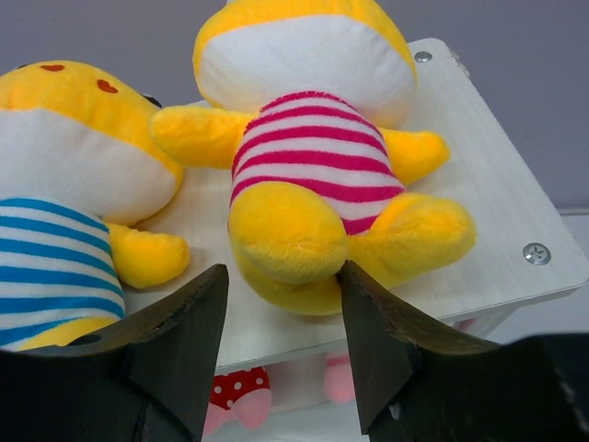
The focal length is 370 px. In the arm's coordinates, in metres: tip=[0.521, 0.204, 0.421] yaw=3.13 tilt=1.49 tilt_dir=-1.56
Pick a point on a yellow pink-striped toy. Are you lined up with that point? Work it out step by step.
Yellow pink-striped toy: at (313, 137)
Spot straight below the gripper: (283, 270)
Offset right in the picture: about 0.017 m
Offset up in the picture: about 0.048 m
Picture right, in the arm's axes = (cos(yaw), sin(yaw)) = (cos(3.13), sin(3.13)) = (-1.000, 0.012)
Picture up, in the arm's axes = (-sin(yaw), cos(yaw)) = (-0.012, -1.000)
Move = offset right * picture right + offset up * picture up = 0.017 * (-1.000, 0.012) + 0.048 * (-0.012, -1.000) = (-0.018, -0.048) m
Target = tip + move = (0.521, 0.204) + (-0.018, -0.048) = (0.503, 0.156) m
Length of the move = sqrt((-0.018)^2 + (-0.048)^2) = 0.051 m
Lined up (within 0.02 m)? 0.051 >= 0.02, so no
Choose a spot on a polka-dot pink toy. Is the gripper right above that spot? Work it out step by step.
Polka-dot pink toy: at (242, 390)
Spot straight below the gripper: (283, 270)
Offset right in the picture: about -0.104 m
Offset up in the picture: about 0.004 m
Picture right, in the arm's axes = (cos(yaw), sin(yaw)) = (cos(3.13), sin(3.13)) = (-1.000, 0.012)
Picture up, in the arm's axes = (-sin(yaw), cos(yaw)) = (-0.012, -1.000)
Move = offset right * picture right + offset up * picture up = -0.104 * (-1.000, 0.012) + 0.004 * (-0.012, -1.000) = (0.104, -0.005) m
Target = tip + move = (0.521, 0.204) + (0.104, -0.005) = (0.625, 0.199) m
Length of the move = sqrt(0.104^2 + (-0.005)^2) = 0.104 m
Lined up (within 0.02 m)? 0.104 >= 0.02, so no
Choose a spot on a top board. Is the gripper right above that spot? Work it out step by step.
Top board: at (497, 211)
Spot straight below the gripper: (283, 270)
Offset right in the picture: about 0.104 m
Offset up in the picture: about 0.043 m
Picture right, in the arm's axes = (cos(yaw), sin(yaw)) = (cos(3.13), sin(3.13)) = (-1.000, 0.012)
Picture up, in the arm's axes = (-sin(yaw), cos(yaw)) = (-0.012, -1.000)
Move = offset right * picture right + offset up * picture up = 0.104 * (-1.000, 0.012) + 0.043 * (-0.012, -1.000) = (-0.105, -0.042) m
Target = tip + move = (0.521, 0.204) + (-0.105, -0.042) = (0.416, 0.162) m
Length of the move = sqrt((-0.105)^2 + (-0.042)^2) = 0.113 m
Lined up (within 0.02 m)? 0.113 >= 0.02, so no
